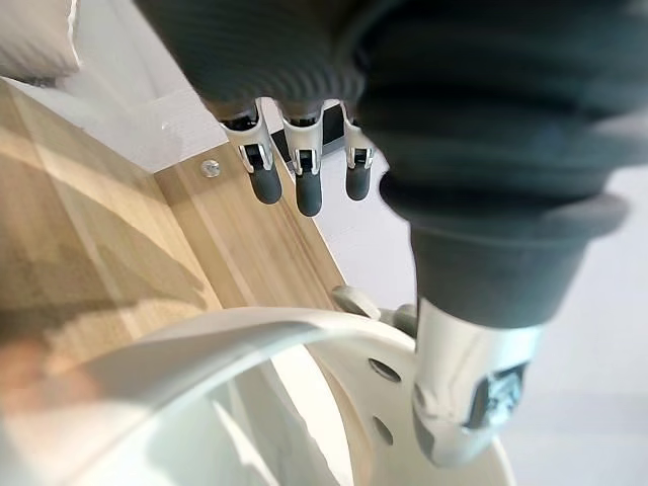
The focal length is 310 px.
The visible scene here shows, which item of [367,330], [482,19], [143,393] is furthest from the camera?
[367,330]

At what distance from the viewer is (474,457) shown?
87 mm

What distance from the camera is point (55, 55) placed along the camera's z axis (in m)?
0.502

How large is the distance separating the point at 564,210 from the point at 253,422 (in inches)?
4.63

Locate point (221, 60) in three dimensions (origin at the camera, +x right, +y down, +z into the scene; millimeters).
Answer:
(-23, -39, 64)

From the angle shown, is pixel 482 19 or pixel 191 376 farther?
pixel 191 376

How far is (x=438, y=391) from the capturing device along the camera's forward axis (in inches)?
2.88

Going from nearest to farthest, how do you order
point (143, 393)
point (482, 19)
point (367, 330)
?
1. point (482, 19)
2. point (143, 393)
3. point (367, 330)

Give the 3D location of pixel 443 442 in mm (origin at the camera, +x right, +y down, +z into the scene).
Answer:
(28, 49, 78)

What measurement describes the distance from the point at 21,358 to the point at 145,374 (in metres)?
0.021

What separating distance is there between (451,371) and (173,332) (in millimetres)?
70

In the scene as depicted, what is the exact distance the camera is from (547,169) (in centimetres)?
4.6

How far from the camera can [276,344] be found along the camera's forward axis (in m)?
0.075

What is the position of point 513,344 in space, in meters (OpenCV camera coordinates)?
(0.037, 0.019, 0.062)

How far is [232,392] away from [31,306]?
66 millimetres

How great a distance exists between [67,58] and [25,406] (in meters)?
0.705

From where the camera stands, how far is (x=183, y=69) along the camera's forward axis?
0.227ft

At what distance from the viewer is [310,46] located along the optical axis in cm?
5.5

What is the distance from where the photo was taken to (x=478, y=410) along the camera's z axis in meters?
0.071

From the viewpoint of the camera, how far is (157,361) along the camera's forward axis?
68 millimetres

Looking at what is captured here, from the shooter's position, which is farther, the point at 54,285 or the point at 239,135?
the point at 239,135

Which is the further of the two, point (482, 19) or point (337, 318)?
point (337, 318)

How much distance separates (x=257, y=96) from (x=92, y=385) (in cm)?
7.3
